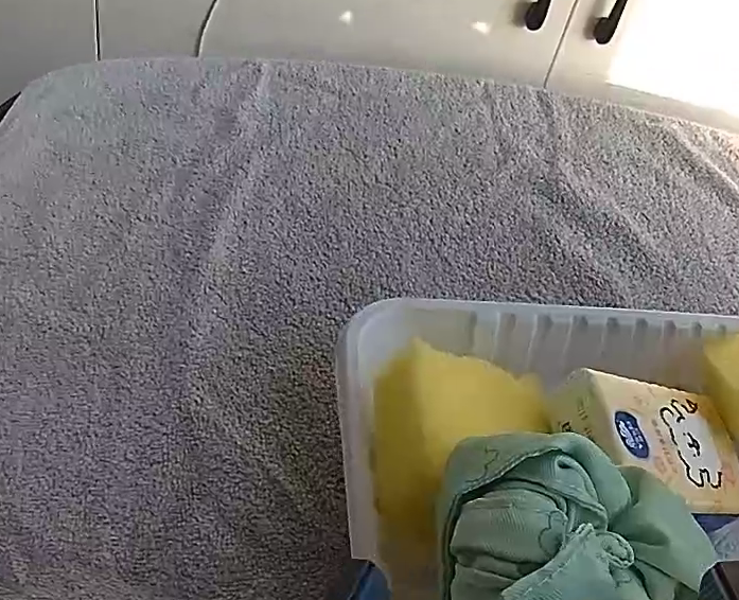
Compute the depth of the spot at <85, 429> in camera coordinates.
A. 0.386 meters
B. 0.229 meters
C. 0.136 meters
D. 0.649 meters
B
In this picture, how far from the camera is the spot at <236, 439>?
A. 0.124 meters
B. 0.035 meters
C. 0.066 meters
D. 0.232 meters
D
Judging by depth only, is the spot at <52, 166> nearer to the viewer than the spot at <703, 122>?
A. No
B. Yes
B
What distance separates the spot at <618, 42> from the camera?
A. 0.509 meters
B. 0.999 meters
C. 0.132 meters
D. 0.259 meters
A
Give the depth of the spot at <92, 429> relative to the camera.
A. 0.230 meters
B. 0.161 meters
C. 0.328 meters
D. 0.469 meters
A
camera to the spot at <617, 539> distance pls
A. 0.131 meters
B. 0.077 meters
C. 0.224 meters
A
